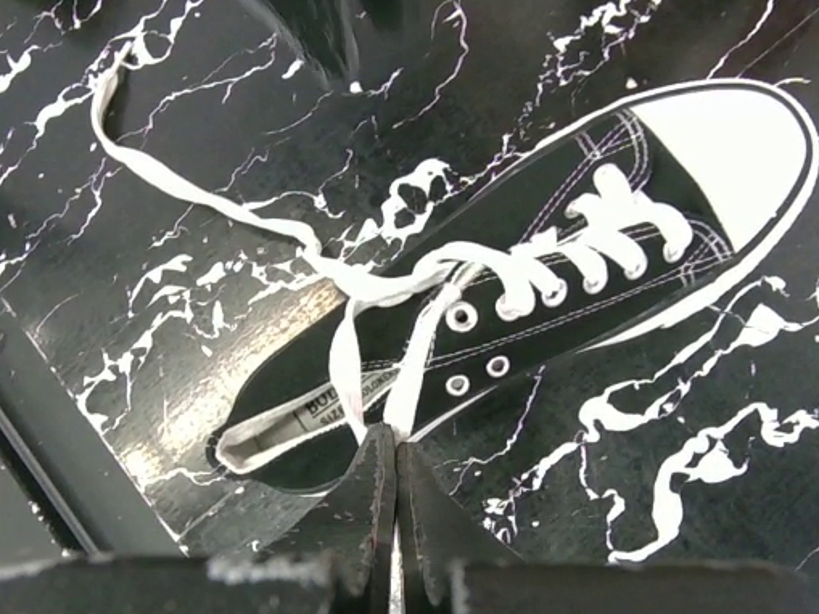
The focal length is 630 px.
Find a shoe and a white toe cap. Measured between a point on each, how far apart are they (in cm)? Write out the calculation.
Shoe: pixel (642, 209), depth ≈ 21.9 cm
White toe cap: pixel (742, 137), depth ≈ 22.9 cm
Gap in the image plane ≈ 5.0 cm
Depth gap = 22.9 − 21.9 = 1.0 cm
Distance = √(gap in the image plane² + depth gap²) = √(5.0² + 1.0²) = 5.1 cm
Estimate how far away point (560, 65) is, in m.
0.28
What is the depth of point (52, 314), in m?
0.30
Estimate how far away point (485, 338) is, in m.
0.21
